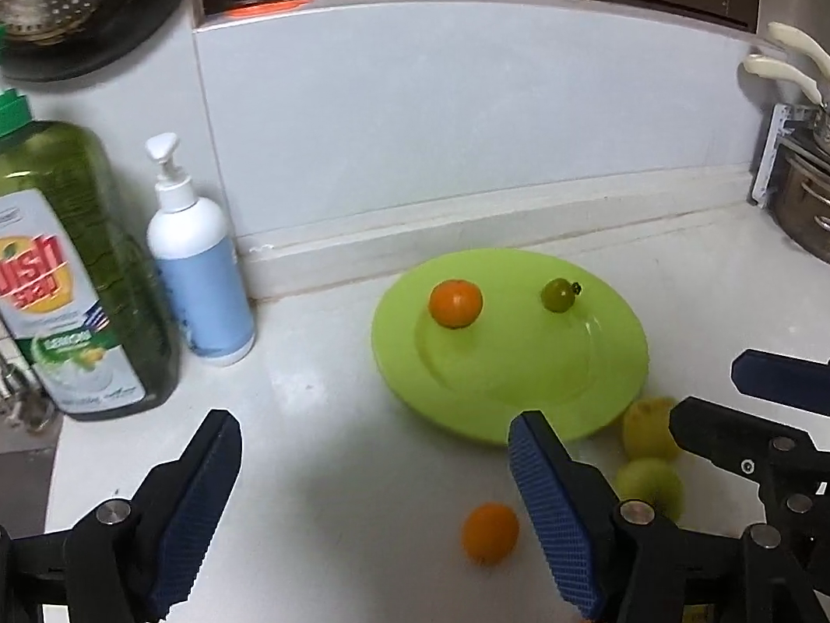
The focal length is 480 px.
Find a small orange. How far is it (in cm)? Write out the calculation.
Position in the image: (455, 301)
Edge pixels: (428, 304), (483, 304)
Size in pixels = 483 − 428 = 55 px
Actual size ≈ 4.4 cm
Depth = focal length × actual size ÷ size in pixels = 480 × 4.4 ÷ 55 = 38.4 cm
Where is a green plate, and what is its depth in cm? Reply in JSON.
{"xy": [576, 364], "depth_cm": 35.0}
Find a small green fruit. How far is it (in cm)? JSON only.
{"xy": [650, 480], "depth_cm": 22.1}
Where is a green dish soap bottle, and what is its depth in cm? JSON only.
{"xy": [70, 283], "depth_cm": 25.6}
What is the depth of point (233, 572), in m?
0.242
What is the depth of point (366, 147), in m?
0.401
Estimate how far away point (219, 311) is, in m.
0.345
